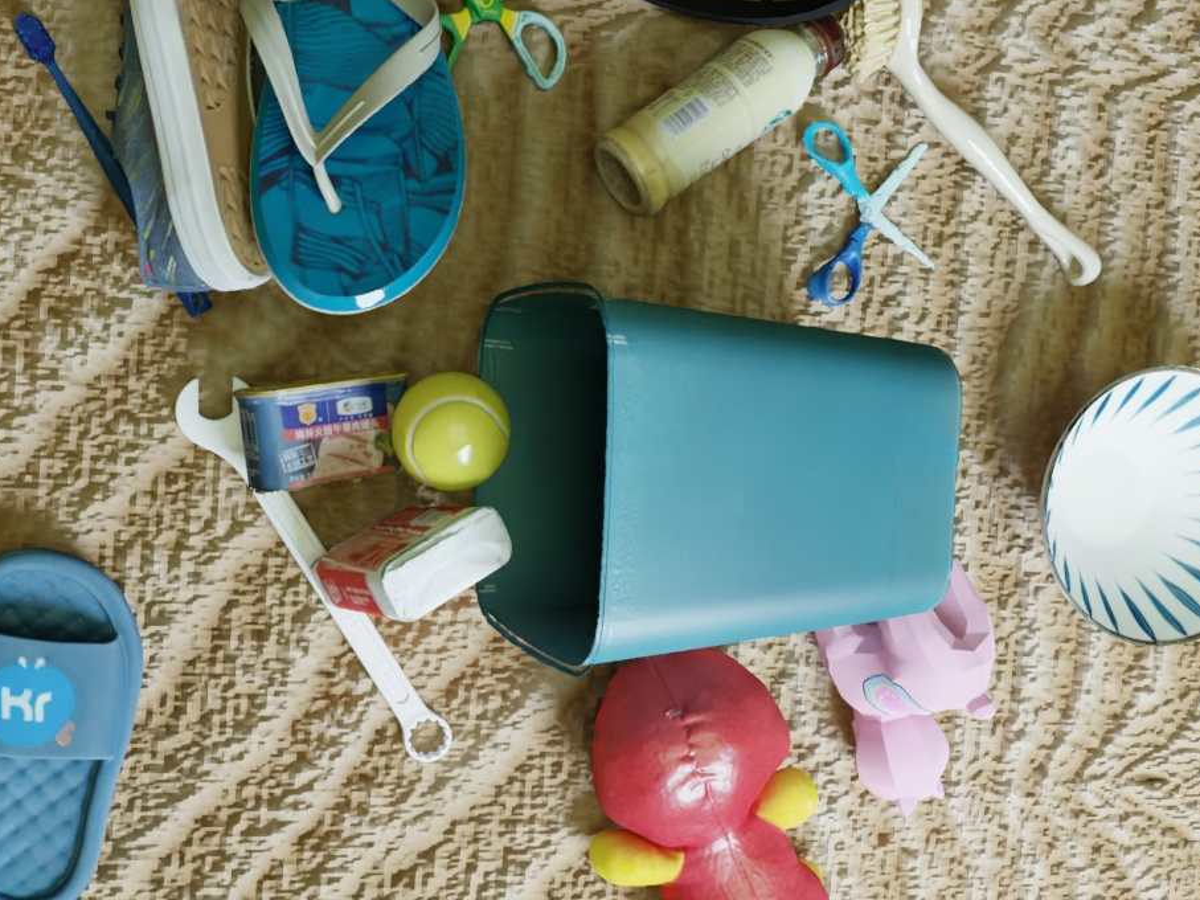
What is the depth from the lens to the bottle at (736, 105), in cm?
73.1
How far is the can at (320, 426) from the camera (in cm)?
69.2
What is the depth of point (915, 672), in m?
0.72
